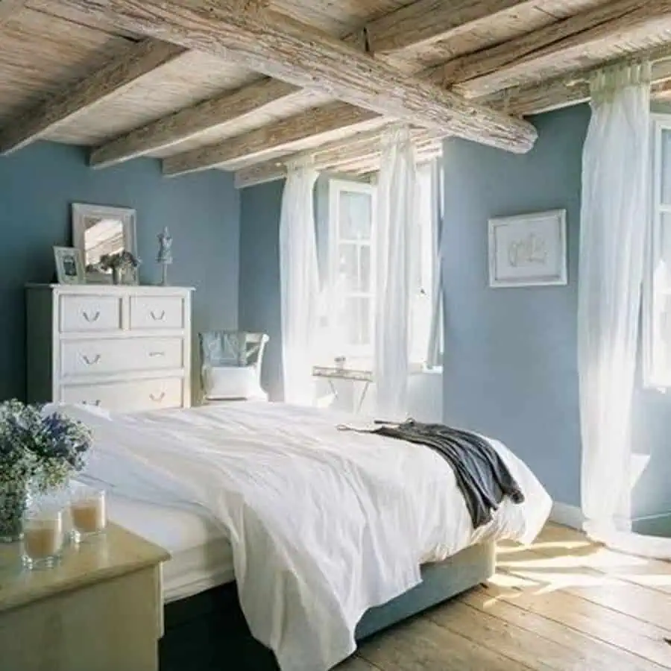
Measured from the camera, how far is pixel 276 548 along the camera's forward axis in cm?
203

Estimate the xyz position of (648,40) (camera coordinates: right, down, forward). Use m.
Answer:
(1.48, -1.39, 3.23)

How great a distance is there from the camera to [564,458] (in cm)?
399

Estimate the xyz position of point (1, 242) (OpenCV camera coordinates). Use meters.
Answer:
(-2.42, -0.67, 4.95)

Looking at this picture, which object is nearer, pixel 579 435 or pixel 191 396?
pixel 579 435

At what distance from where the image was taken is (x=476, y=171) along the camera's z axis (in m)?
4.42

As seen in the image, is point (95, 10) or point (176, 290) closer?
point (95, 10)

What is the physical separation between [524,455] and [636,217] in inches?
61.0

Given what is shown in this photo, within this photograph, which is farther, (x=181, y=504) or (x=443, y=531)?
(x=443, y=531)

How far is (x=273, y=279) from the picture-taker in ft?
19.3

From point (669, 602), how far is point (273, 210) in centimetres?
419

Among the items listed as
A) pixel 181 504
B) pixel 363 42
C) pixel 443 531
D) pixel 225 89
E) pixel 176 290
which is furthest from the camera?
pixel 176 290

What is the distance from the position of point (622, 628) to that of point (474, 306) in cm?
223

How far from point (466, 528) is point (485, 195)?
2399 millimetres

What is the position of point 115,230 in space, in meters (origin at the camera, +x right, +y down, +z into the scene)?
(-1.74, -0.83, 5.42)

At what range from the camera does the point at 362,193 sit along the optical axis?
571 centimetres

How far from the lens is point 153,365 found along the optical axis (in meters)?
5.11

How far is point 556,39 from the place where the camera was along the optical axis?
303cm

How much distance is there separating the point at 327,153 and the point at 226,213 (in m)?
1.31

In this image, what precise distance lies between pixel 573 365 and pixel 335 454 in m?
1.96

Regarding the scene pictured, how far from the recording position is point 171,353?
521 cm

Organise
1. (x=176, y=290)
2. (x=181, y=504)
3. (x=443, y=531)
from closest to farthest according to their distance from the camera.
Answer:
(x=181, y=504) → (x=443, y=531) → (x=176, y=290)

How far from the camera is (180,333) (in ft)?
17.3
